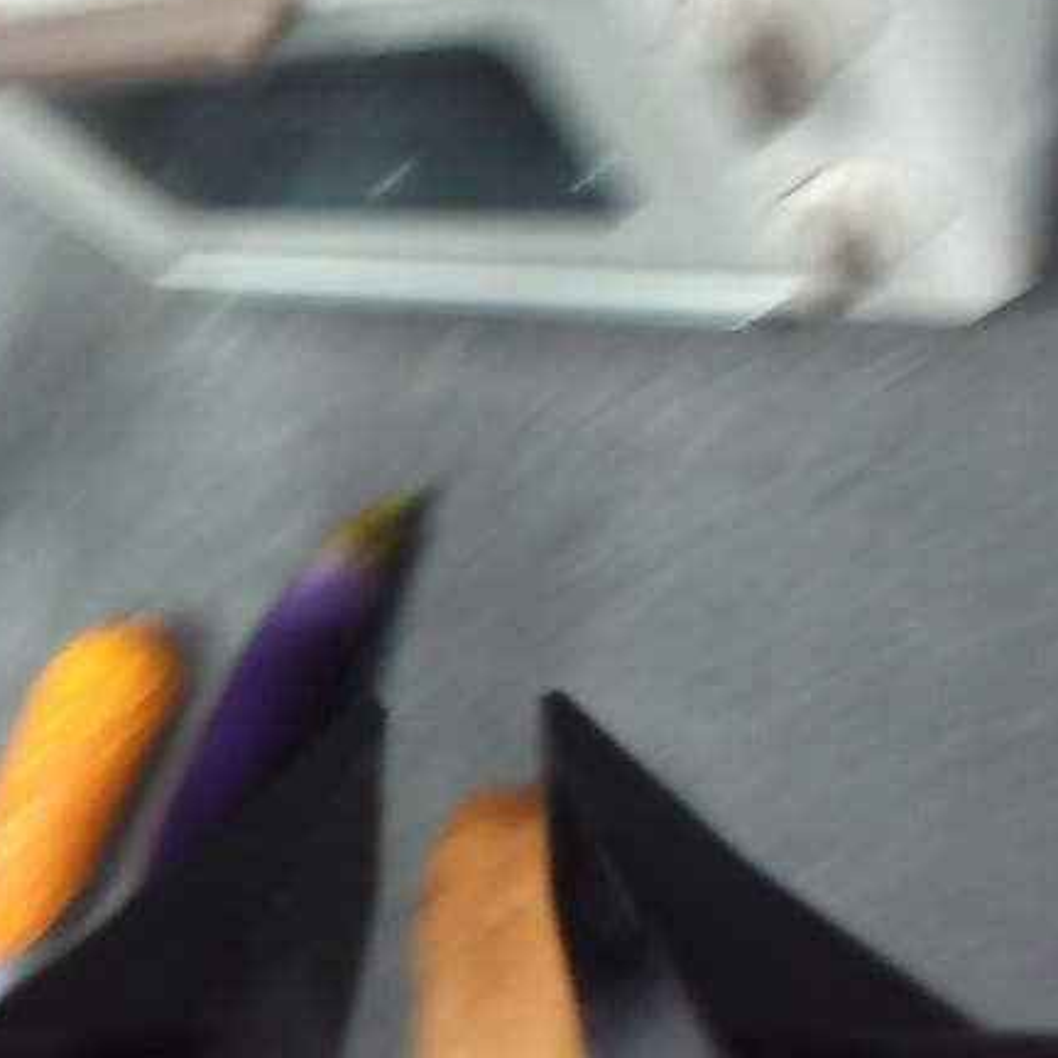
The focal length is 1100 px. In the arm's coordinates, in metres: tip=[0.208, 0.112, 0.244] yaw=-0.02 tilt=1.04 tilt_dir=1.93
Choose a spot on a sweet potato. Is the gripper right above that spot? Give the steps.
Sweet potato: at (491, 951)
Where the gripper would land: (903, 980)
Error right in the picture ≈ -0.089 m
Error up in the picture ≈ 0.005 m
Picture right, in the arm's axes = (cos(yaw), sin(yaw)) = (cos(-0.02), sin(-0.02)) = (1.000, -0.020)
Picture up, in the arm's axes = (-sin(yaw), cos(yaw)) = (0.020, 1.000)
Move = error right * picture right + error up * picture up = -0.089 * (1.000, -0.020) + 0.005 * (0.020, 1.000) = (-0.089, 0.007) m
Target = tip + move = (0.208, 0.112) + (-0.089, 0.007) = (0.119, 0.119) m
Distance to move = sqrt((-0.089)^2 + 0.007^2) = 0.089 m
Lined up (within 0.02 m)? 0.089 >= 0.02, so no
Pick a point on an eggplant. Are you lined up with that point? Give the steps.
Eggplant: at (280, 677)
Where the gripper would land: (903, 980)
Error right in the picture ≈ -0.176 m
Error up in the picture ≈ 0.098 m
Picture right, in the arm's axes = (cos(yaw), sin(yaw)) = (cos(-0.02), sin(-0.02)) = (1.000, -0.020)
Picture up, in the arm's axes = (-sin(yaw), cos(yaw)) = (0.020, 1.000)
Move = error right * picture right + error up * picture up = -0.176 * (1.000, -0.020) + 0.098 * (0.020, 1.000) = (-0.174, 0.102) m
Target = tip + move = (0.208, 0.112) + (-0.174, 0.102) = (0.034, 0.214) m
Distance to move = sqrt((-0.174)^2 + 0.102^2) = 0.202 m
Lined up (within 0.02 m)? 0.202 >= 0.02, so no
